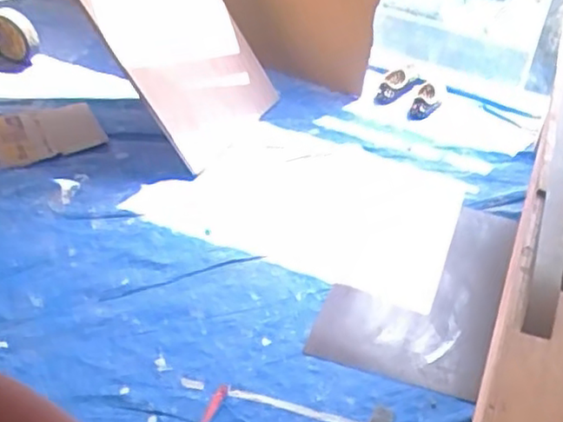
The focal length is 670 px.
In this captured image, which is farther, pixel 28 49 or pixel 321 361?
pixel 28 49

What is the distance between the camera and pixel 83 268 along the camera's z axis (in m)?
1.957

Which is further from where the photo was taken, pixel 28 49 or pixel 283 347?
pixel 28 49

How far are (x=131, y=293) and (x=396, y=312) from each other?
0.727 m

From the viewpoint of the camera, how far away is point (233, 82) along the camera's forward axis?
2.467 meters

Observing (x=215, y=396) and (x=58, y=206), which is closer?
(x=215, y=396)

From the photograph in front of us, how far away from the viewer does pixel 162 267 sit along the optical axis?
195.3cm

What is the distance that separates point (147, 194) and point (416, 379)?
1108 millimetres

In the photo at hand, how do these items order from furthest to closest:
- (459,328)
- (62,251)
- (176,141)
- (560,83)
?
(176,141) > (62,251) > (459,328) > (560,83)

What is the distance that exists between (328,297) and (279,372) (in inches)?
10.48

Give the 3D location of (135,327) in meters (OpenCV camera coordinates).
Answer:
(-0.376, 0.309, 1.795)

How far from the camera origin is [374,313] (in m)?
1.802

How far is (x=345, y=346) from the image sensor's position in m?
1.745

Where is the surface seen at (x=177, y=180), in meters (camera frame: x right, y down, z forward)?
(-0.341, -0.100, 2.321)

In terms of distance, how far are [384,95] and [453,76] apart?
0.371 metres

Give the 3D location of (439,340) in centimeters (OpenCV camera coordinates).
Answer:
(43.0, 35.4, 176.1)

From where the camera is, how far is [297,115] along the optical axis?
2.539 meters

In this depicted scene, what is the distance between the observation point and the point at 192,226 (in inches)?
91.84

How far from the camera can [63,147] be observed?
242.9cm

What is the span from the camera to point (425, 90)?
2.579 meters

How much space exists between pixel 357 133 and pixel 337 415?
1181 mm

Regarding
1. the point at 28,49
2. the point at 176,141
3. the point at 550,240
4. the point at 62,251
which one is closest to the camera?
the point at 550,240

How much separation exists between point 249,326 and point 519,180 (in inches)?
43.67
